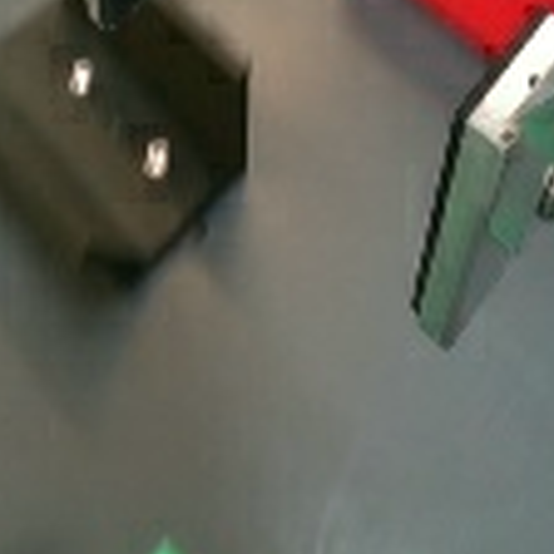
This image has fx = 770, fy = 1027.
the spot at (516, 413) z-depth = 297 millimetres
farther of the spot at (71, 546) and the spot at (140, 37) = the spot at (140, 37)
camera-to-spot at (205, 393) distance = 292 millimetres
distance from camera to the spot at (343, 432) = 289 millimetres
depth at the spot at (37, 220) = 321 millimetres
